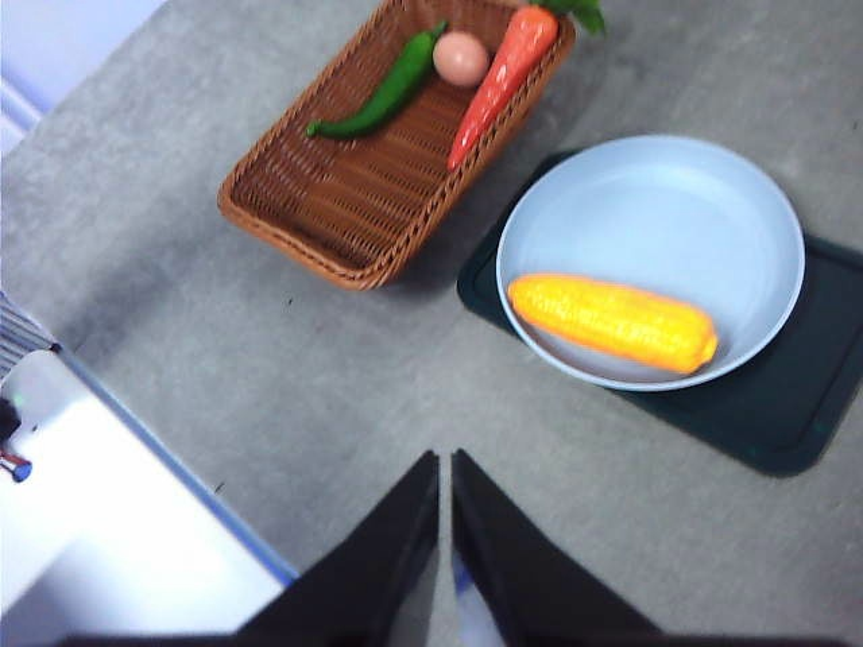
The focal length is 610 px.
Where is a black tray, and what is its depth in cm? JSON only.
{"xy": [771, 411], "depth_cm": 37.5}
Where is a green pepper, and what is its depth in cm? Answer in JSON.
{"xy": [411, 66], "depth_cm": 55.5}
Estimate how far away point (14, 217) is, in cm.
67.7
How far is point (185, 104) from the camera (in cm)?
68.7
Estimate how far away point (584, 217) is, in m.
0.469
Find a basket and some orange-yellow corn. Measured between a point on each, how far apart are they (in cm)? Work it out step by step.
Basket: pixel (352, 208), depth ~ 53.6 cm
Orange-yellow corn: pixel (627, 322), depth ~ 37.8 cm
Difference across the image ~ 21.9 cm
Depth difference = 53.6 - 37.8 = 15.8 cm
Straight-line distance = sqrt(difference across the image**2 + depth difference**2) = sqrt(21.9**2 + 15.8**2) = 27.0 cm
